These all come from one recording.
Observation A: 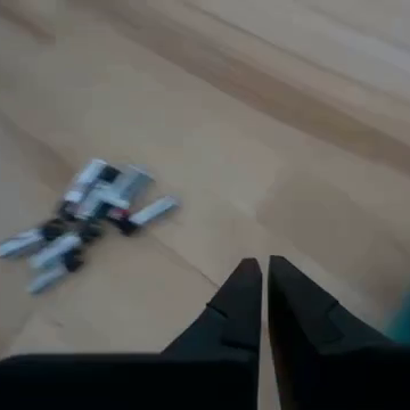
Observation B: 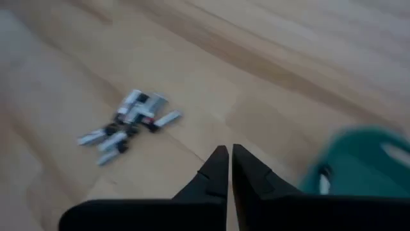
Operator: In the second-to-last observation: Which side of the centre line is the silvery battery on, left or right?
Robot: Left
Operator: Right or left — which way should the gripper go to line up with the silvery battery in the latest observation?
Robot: Left
